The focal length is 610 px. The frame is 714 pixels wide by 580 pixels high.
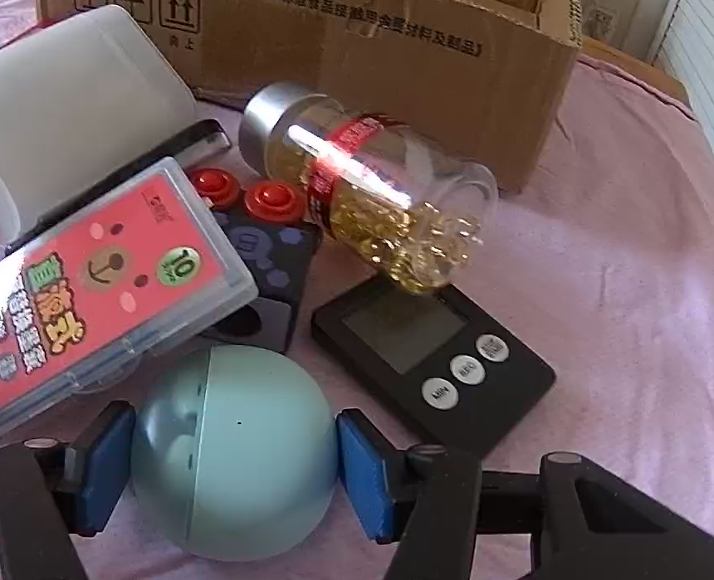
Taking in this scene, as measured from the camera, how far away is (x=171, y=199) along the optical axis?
0.166 metres

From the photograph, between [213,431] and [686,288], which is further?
[686,288]

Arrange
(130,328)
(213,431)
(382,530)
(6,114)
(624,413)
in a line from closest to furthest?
(382,530)
(213,431)
(130,328)
(6,114)
(624,413)

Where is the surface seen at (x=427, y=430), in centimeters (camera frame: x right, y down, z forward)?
(2.0, 3.9, 17.1)

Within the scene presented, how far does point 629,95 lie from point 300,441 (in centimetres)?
36.8

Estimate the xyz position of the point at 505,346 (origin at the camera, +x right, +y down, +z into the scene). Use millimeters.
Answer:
(48, 18, 196)

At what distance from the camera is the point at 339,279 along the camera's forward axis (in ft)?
0.696

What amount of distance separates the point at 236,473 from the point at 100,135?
5.07 inches

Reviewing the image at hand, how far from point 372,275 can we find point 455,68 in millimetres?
89

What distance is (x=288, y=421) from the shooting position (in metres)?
0.124

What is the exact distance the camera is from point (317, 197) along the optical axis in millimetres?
196

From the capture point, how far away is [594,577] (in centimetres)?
6.1

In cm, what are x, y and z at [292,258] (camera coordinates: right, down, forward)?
(-1.8, -0.9, 17.7)

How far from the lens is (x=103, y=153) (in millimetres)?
189

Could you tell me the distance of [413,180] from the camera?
0.613 feet

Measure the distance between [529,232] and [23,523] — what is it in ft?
0.742

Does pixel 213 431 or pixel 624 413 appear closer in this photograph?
pixel 213 431

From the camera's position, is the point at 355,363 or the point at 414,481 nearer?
the point at 414,481

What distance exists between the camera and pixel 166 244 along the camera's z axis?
0.518 feet

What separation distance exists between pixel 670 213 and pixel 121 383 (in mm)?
274

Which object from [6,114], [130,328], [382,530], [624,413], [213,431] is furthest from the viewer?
[624,413]

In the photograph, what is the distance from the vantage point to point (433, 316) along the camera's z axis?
0.200 m

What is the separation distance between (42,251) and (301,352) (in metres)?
0.084
